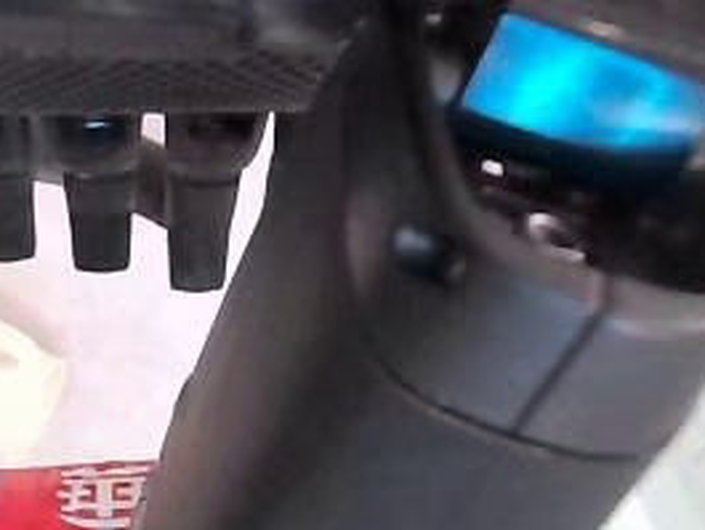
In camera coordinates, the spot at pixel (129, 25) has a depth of 5.6 centimeters.
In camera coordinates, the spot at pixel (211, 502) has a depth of 7.6 centimeters.
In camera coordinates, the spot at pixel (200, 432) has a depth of 7.8 centimeters.
